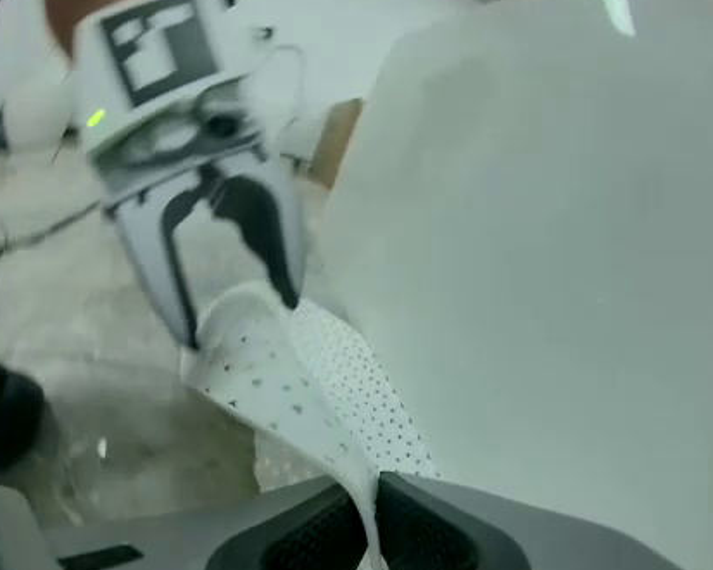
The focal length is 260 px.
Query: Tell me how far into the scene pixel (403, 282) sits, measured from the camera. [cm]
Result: 35.2
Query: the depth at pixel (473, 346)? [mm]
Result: 228
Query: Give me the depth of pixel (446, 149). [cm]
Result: 31.3
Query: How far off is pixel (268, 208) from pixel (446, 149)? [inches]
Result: 9.8
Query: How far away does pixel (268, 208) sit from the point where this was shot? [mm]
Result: 172
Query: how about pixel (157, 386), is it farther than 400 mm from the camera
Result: no
